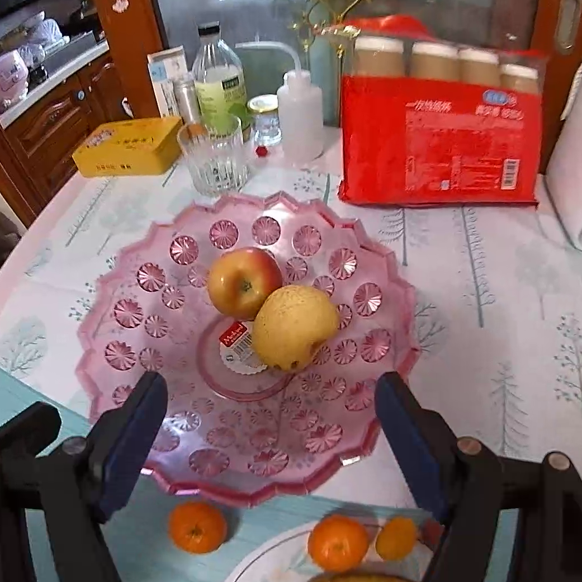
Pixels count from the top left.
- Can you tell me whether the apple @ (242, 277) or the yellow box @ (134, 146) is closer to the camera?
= apple
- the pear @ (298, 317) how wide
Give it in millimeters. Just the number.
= 71
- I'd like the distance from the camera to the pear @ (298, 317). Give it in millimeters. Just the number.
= 254
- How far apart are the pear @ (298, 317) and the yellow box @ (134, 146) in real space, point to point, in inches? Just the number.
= 15.4
